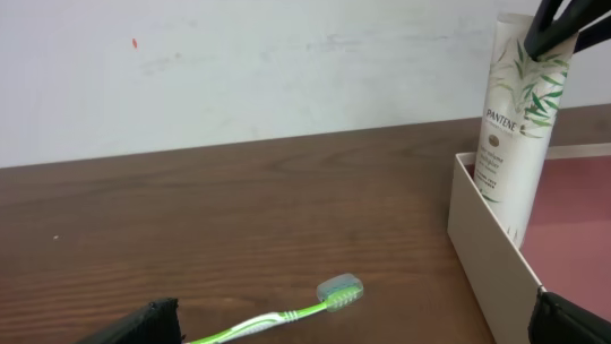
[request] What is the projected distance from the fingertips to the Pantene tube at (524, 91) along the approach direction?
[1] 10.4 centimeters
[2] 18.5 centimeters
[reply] 2
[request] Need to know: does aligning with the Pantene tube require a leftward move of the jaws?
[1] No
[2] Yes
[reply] 1
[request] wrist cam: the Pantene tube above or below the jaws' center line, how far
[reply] 1.9 centimeters up.
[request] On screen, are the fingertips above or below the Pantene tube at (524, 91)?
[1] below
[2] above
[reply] 1
